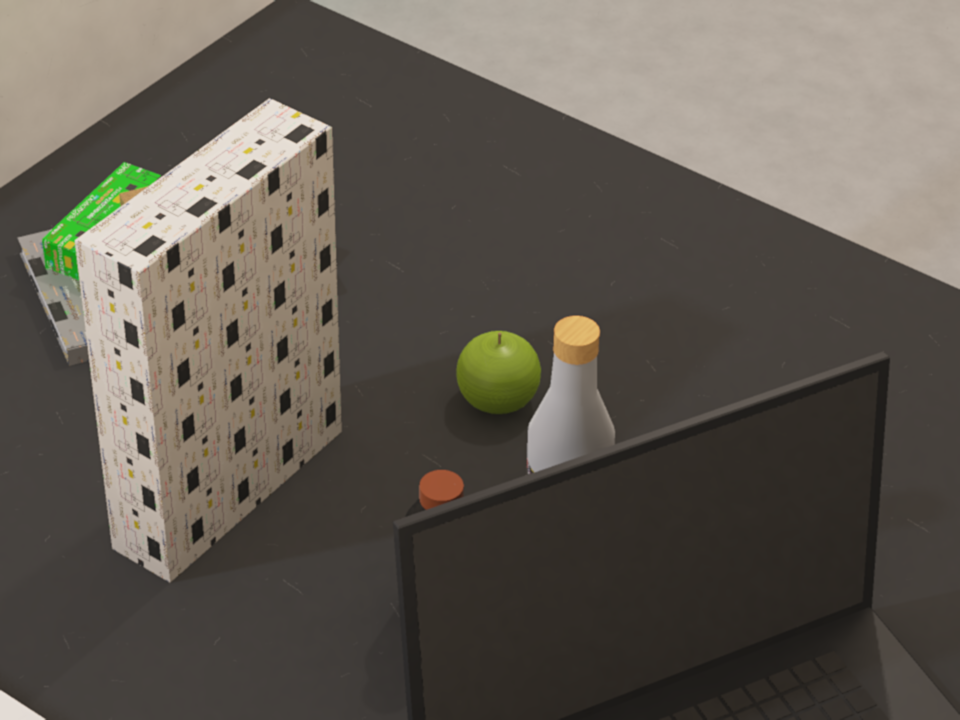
Estimate how far from the lens the spot at pixel (x=932, y=686) is.

1.71 m.

Find which of the box located at (x=214, y=335) and the spot at pixel (x=21, y=354) lies farther from the camera.

The spot at pixel (x=21, y=354).

camera to the spot at pixel (x=89, y=549) distance pls

1.81 m.

